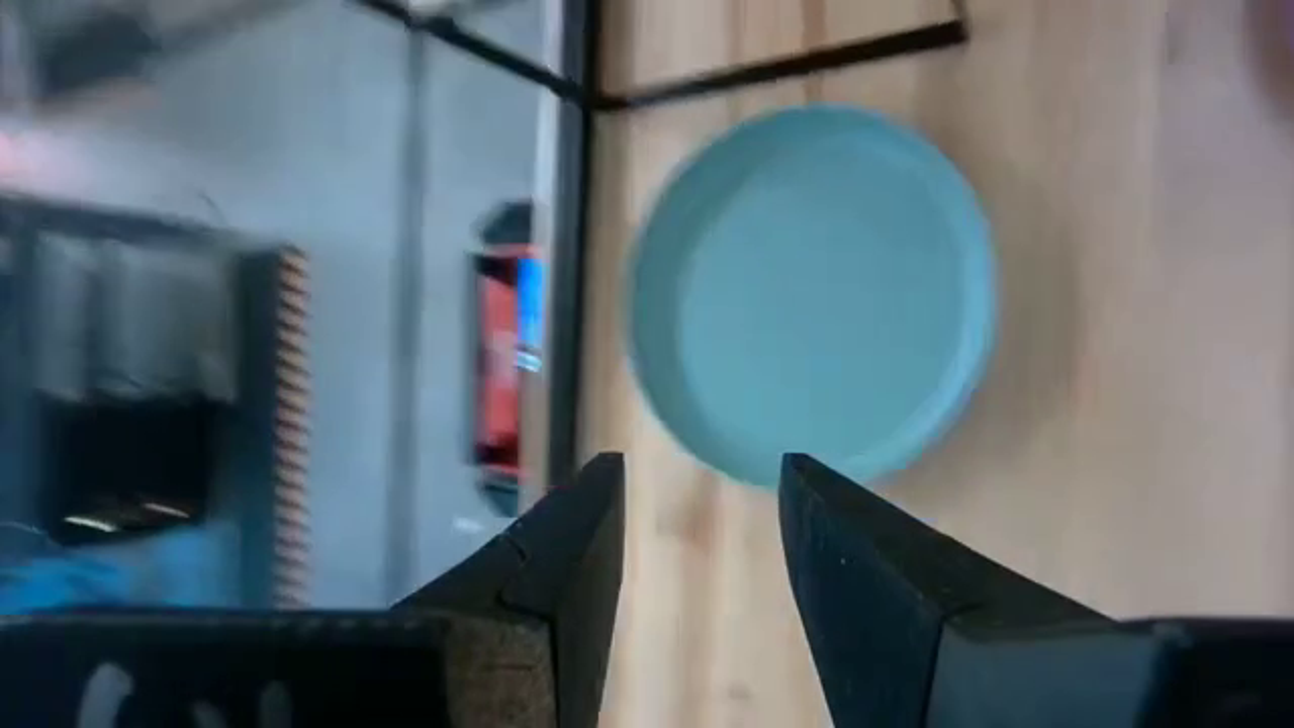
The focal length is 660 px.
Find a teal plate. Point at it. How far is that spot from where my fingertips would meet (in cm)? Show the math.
Where the fingertips would meet: pixel (712, 484), depth ≈ 11.0 cm
Teal plate: pixel (811, 271), depth ≈ 32.7 cm
Forward = object depth - fingertip depth = 32.7 - 11.0 = 21.7 cm
Right of the fingertips ≈ 7.0 cm
Down from the fingertips ≈ -6.8 cm
Total distance = sqrt(forward^2 + right^2 + down^2) = sqrt(21.7^2 + 7.0^2 + (-6.8)^2) = 23.8 cm
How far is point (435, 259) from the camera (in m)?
1.815
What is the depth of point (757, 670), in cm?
34.5
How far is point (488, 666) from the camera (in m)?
0.038
